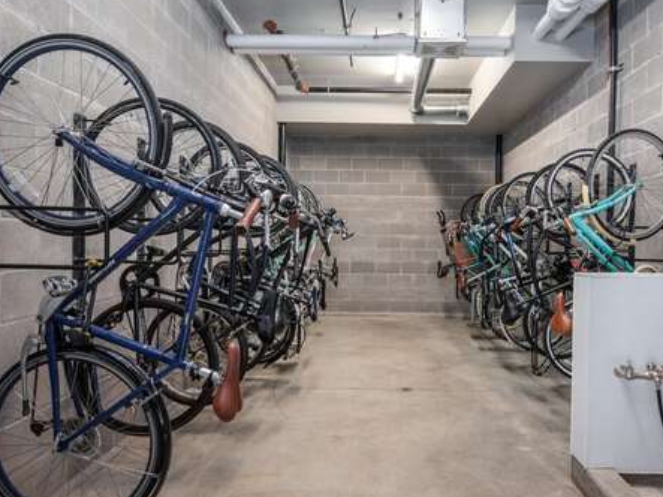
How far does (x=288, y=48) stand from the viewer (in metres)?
3.75

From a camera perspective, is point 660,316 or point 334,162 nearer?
point 660,316

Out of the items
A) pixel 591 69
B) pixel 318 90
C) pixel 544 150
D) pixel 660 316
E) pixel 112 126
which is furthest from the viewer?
pixel 318 90

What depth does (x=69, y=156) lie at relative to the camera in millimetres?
2035

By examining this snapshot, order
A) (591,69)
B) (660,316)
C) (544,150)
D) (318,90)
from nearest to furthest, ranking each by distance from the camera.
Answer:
(660,316) → (591,69) → (544,150) → (318,90)

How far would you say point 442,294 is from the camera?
631 cm

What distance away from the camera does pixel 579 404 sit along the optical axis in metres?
1.85

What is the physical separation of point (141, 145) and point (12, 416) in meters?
1.16

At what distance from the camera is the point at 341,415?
2.74m

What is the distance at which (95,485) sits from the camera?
2.05m

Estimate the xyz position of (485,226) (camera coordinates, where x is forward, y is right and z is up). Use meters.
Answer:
(4.00, 1.34, 0.19)

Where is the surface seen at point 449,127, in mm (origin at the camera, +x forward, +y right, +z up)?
(5853, 1500, 1513)

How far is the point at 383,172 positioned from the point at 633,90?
12.6 feet

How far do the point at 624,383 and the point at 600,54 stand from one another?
2.66 m

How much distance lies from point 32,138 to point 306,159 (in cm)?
488

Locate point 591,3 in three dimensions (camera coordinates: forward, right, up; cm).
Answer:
(286, 166, 156)

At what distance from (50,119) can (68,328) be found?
0.83 metres

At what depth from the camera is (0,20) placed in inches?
66.6

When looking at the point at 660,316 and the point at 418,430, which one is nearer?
the point at 660,316

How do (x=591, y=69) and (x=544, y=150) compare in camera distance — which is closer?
(x=591, y=69)

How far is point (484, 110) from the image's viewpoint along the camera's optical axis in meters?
4.96

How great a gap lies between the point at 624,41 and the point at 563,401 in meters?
2.37

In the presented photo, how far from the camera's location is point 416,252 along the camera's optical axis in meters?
6.44
